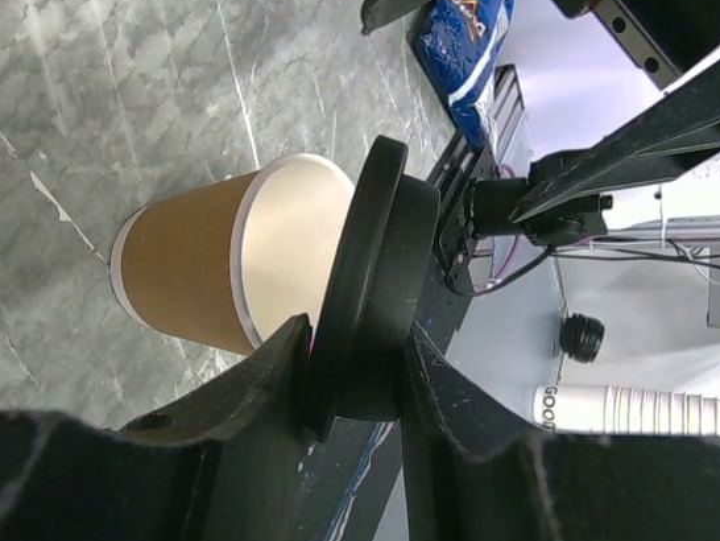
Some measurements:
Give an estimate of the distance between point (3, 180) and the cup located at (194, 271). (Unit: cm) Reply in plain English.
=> The straight-line distance between point (3, 180) and the cup located at (194, 271) is 8.2 centimetres.
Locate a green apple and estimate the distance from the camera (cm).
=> I can't spot any green apple.
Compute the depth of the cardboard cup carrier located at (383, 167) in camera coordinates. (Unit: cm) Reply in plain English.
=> I can't find the cardboard cup carrier in this picture.
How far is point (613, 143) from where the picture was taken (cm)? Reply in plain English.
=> Relative to the camera, point (613, 143) sits at a depth of 15.1 centimetres.
